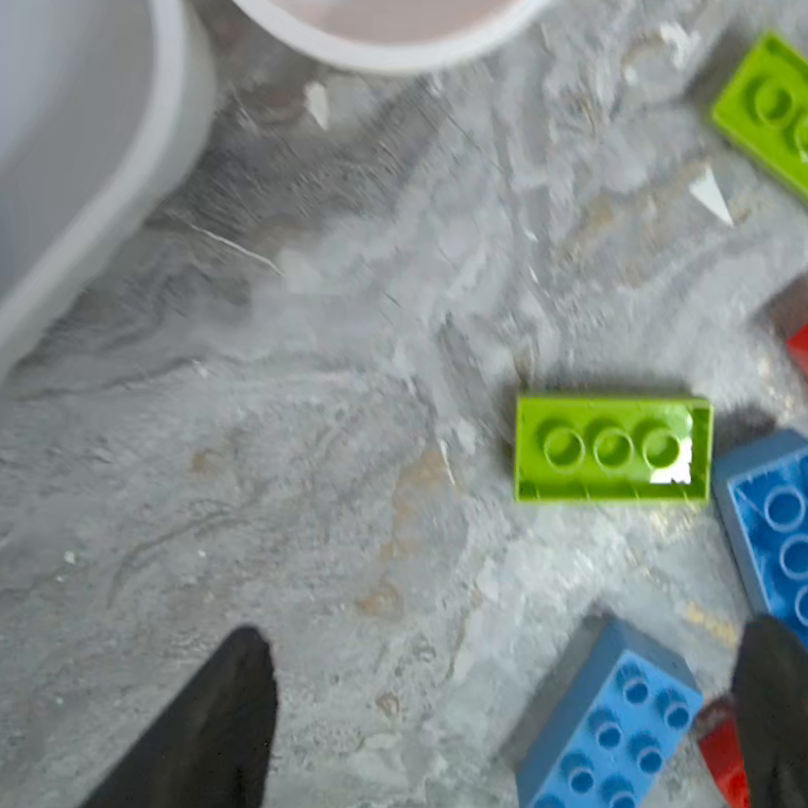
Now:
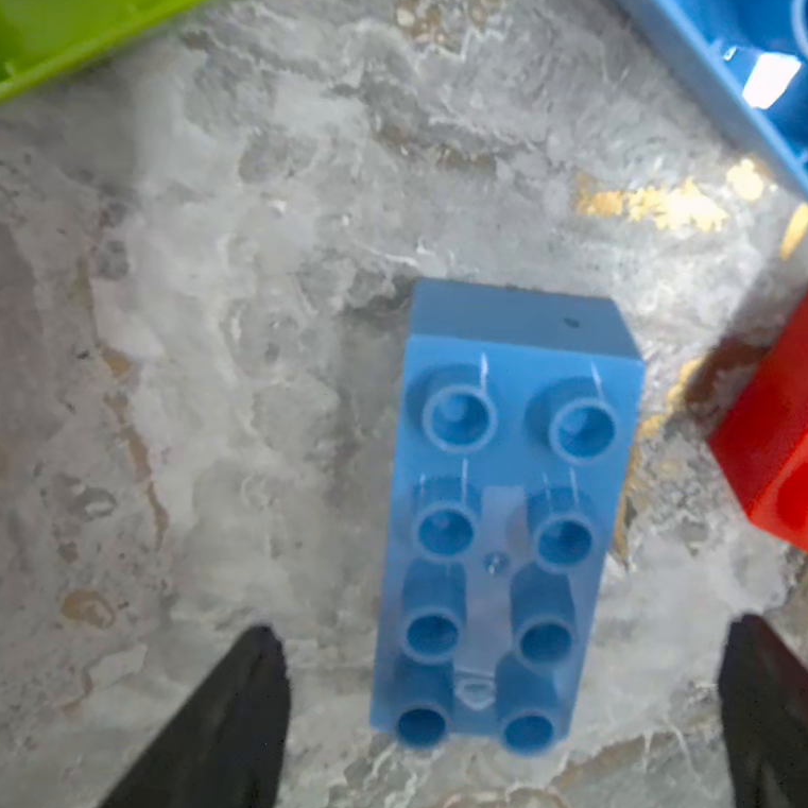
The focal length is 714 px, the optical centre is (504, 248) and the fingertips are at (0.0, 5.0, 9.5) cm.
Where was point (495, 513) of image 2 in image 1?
[625, 737]
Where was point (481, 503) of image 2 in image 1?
[622, 730]
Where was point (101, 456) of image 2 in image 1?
[443, 633]
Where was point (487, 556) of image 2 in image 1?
[618, 755]
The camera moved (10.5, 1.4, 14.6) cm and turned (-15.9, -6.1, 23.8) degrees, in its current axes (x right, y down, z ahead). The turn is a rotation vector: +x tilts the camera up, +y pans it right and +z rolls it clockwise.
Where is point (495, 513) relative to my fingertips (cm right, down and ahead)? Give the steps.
Same point in image 1: (625, 737)
Lens distortion: small
With the camera's turn undone = (625, 737) rotated by (15.9, 6.1, -23.8) degrees = (818, 410)
Shift in x = 818 - 495 = 323 px
Pixels from centre = 818 - 504 = 314 px
Depth = (focal length * move right - pixels from centre * move ahead) / shift = (714 * 10.5 - 314 * 14.6) / 323 = (7497 - 4584.4) / 323 = 2912.6 / 323 = 9.0 cm
Right of the camera ≈ -0.1 cm
Down from the camera ≈ 3.1 cm
From the fingertips = (right, down, depth) - fingertips = (-0.1, 3.1, 9.0) - (0.0, 5.0, 9.5) = (-0.1, -1.9, -0.5) cm
If I closed now, would that point be between the fingertips? no
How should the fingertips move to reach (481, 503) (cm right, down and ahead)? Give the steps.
Same point in image 1: (622, 730)
Lens distortion: small
With the camera's turn undone = (622, 730) rotated by (15.9, 6.1, -23.8) degrees = (813, 406)
Shift in x = 813 - 481 = 332 px
Pixels from centre = 813 - 504 = 309 px
Depth = (focal length * move right - pixels from centre * move ahead) / shift = (714 * 10.5 - 309 * 14.6) / 332 = (7497 - 4511.4) / 332 = 2985.6 / 332 = 9.0 cm
Right of the camera ≈ -0.3 cm
Down from the camera ≈ 3.0 cm
From the fingertips = (right, down, depth) - fingertips = (-0.3, 3.0, 9.0) - (0.0, 5.0, 9.5) = (-0.3, -2.0, -0.5) cm
If I closed now, would that point be between the fingertips? no
